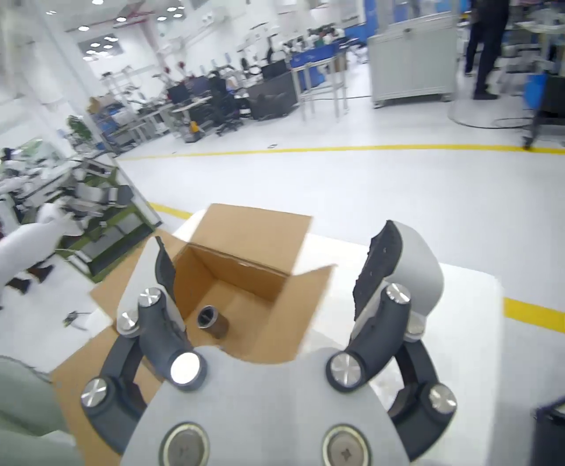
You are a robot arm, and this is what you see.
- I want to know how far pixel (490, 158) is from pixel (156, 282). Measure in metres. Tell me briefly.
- It comes to 2.34 metres.
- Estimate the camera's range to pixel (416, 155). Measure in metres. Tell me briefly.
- Pixel (416, 155) sits about 1.85 metres away.
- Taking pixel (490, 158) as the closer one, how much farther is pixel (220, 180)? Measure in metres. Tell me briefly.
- I'd say 1.20 metres.
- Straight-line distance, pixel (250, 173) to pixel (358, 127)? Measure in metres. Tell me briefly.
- They're about 1.54 metres apart.
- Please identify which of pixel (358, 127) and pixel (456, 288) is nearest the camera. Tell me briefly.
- That would be pixel (456, 288).
